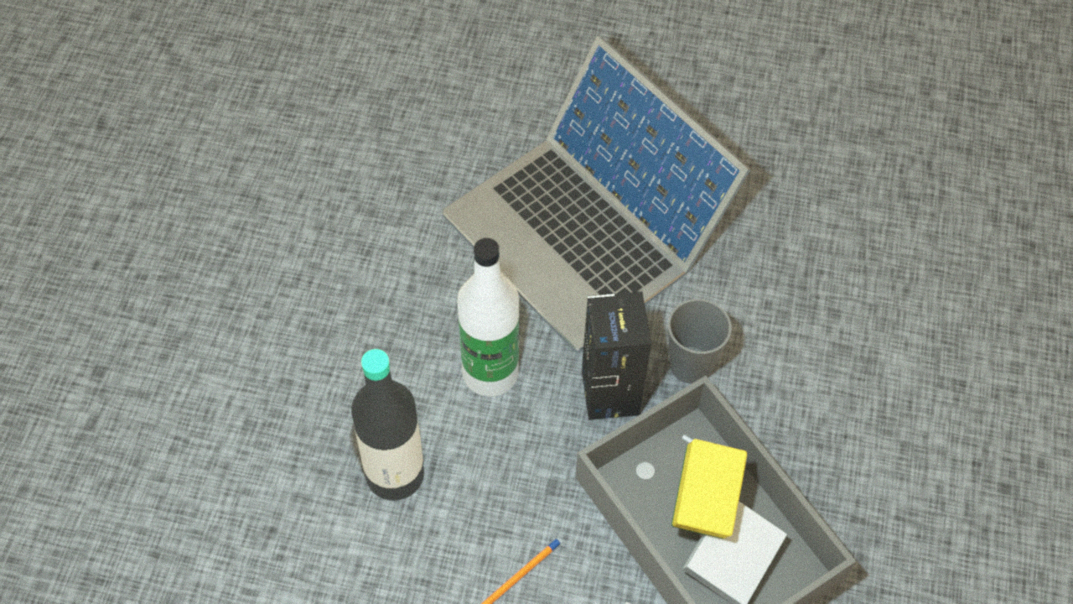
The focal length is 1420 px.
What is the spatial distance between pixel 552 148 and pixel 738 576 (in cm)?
70.5

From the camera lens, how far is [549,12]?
224.5 centimetres

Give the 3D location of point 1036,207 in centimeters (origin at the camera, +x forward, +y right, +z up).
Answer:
(206.1, 72.7, 13.7)

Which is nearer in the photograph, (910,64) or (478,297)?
(478,297)

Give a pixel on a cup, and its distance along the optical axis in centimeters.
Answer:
(697, 335), 190.6 centimeters

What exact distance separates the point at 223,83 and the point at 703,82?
734mm

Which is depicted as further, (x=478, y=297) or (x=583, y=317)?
(x=583, y=317)

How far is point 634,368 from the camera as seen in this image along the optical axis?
1.76m

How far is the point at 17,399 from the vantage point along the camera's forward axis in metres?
1.88

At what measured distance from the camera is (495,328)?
1738mm

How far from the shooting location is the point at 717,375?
1.91m

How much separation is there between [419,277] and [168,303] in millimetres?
348

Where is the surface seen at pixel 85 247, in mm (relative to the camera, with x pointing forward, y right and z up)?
(2005, -637, 76)

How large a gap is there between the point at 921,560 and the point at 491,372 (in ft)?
1.94

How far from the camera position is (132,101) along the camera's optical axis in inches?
84.33

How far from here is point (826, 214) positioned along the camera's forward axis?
2050 mm

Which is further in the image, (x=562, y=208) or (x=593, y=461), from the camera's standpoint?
(x=562, y=208)

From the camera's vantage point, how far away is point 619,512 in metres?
1.73
